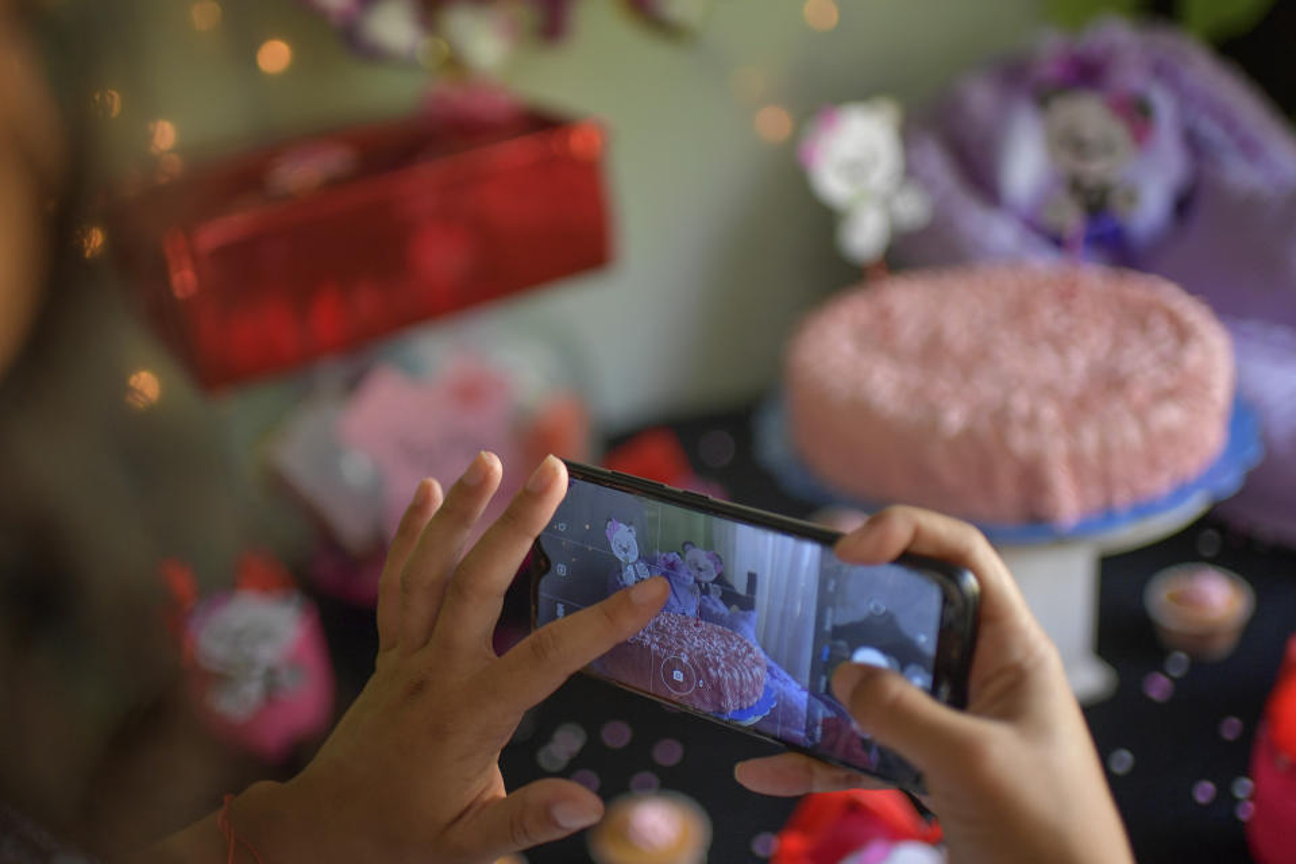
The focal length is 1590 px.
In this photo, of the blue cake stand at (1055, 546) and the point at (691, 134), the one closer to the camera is the blue cake stand at (1055, 546).
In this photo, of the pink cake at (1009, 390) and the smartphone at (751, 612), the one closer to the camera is the smartphone.
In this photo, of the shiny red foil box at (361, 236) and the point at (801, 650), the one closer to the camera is the point at (801, 650).
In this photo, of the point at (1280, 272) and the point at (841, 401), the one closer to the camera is the point at (841, 401).
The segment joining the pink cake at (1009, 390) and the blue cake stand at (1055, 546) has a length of 8.8 centimeters.
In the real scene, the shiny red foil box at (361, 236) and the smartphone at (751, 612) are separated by 42.4 centimeters, point to point.
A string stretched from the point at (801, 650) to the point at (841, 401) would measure 38.6 centimeters.
